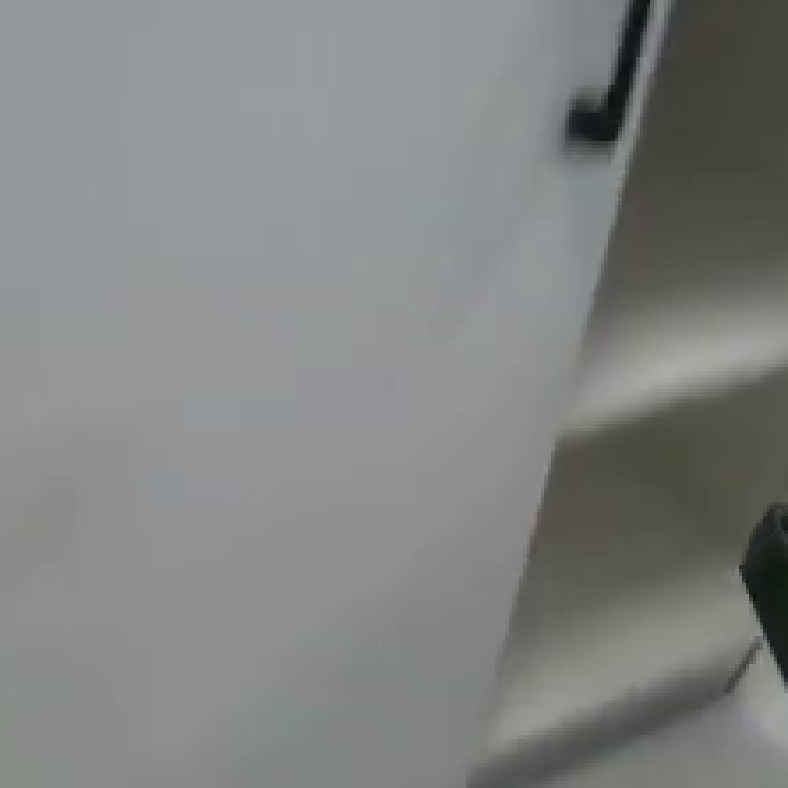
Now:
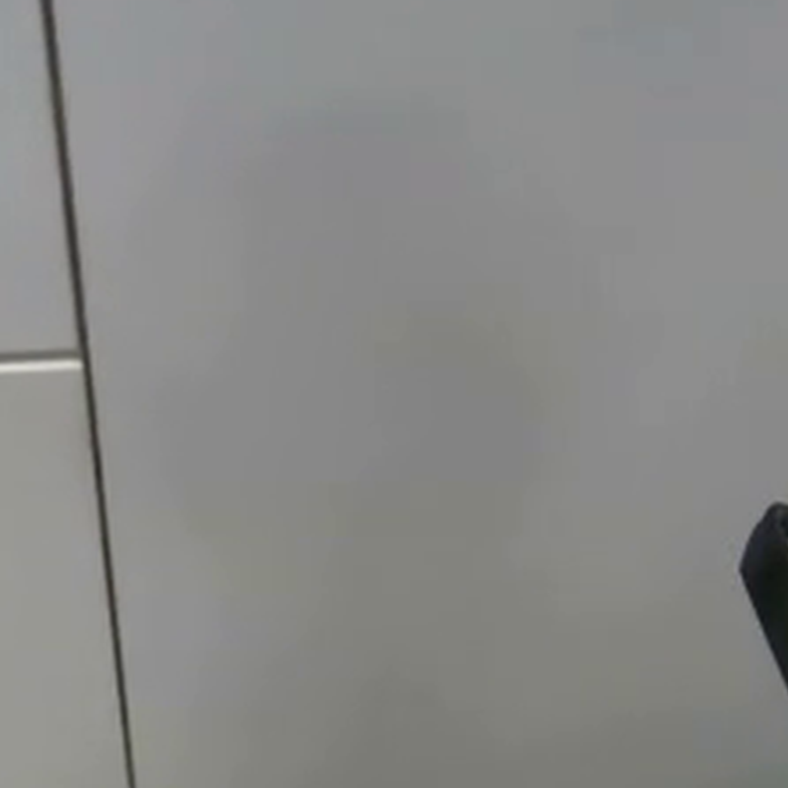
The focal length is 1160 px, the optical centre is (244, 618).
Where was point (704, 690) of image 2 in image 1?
[287, 597]
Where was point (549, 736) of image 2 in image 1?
[187, 665]
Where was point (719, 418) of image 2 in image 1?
[228, 384]
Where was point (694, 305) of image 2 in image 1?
[185, 307]
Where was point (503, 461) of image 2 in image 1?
[89, 446]
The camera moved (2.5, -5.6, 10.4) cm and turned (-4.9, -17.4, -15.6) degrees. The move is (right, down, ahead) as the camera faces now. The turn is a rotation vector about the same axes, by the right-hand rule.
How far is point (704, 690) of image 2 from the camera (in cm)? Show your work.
Same point in image 1: (287, 597)
Lens distortion: small
Without the rotation = (287, 597) rotated by (4.9, 17.4, 15.6) degrees = (671, 557)
Disparity in y = 557 − 690 = -133 px
Pixels from centre = 557 − 618 = -61 px
Depth = (focal length × move down − pixels from centre × move ahead) / disparity = (1160 × (-5.6) − (-61) × 10.4) / (-133) = (-6496 − (-634.4)) / (-133) = -5861.6 / (-133) = 44.1 cm
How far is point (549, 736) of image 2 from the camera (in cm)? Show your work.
Same point in image 1: (187, 665)
Lens distortion: small
Without the rotation = (187, 665) rotated by (4.9, 17.4, 15.6) degrees = (544, 598)
Disparity in y = 598 − 736 = -138 px
Pixels from centre = 598 − 618 = -20 px
Depth = (focal length × move down − pixels from centre × move ahead) / disparity = (1160 × (-5.6) − (-20) × 10.4) / (-138) = (-6496 − (-208)) / (-138) = -6288 / (-138) = 45.6 cm
